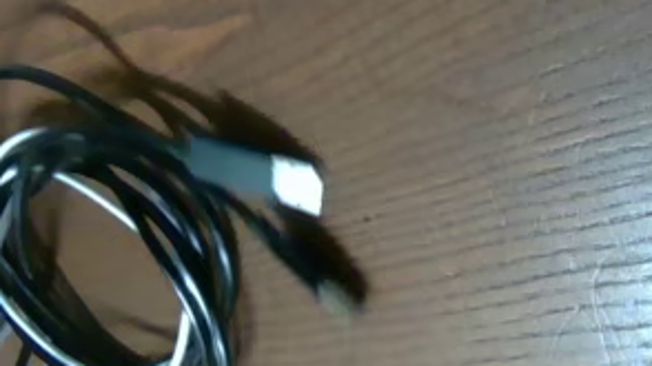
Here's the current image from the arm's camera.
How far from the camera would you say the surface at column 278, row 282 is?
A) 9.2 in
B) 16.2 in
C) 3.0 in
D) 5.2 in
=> A
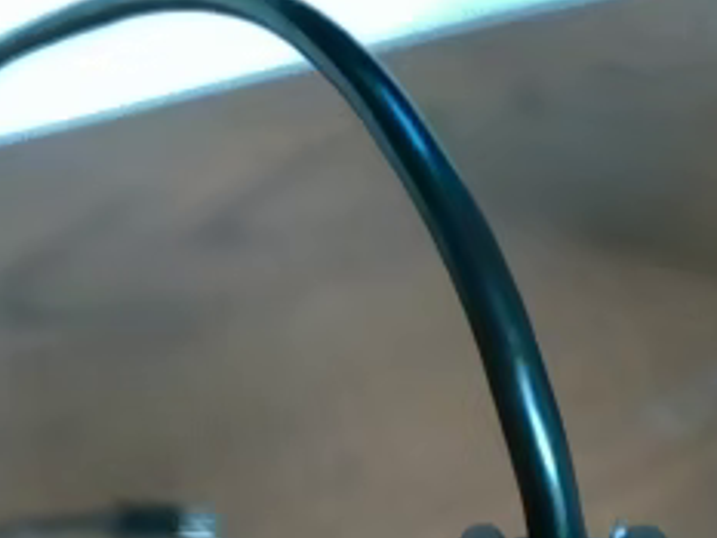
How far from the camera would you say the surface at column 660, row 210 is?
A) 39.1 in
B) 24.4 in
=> B
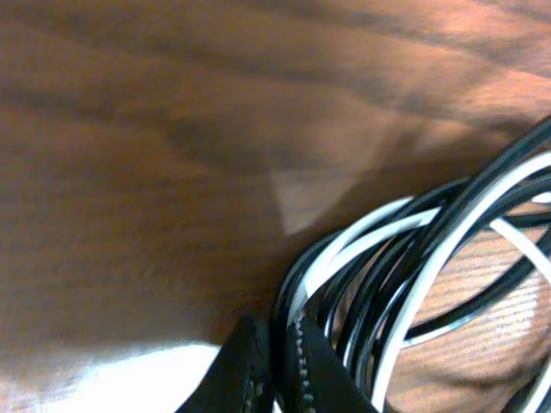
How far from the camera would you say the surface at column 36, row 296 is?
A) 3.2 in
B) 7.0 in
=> A
